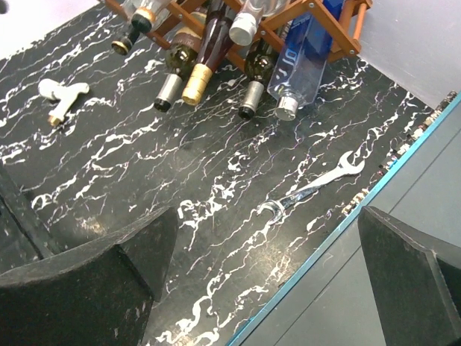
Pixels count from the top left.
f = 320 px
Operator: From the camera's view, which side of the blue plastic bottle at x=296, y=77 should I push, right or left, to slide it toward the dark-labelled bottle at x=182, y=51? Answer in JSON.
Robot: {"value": "right"}
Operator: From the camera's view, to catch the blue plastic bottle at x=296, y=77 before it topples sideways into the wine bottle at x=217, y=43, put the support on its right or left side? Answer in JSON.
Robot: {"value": "left"}
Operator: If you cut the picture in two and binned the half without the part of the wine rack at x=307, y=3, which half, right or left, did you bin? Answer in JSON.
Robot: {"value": "left"}
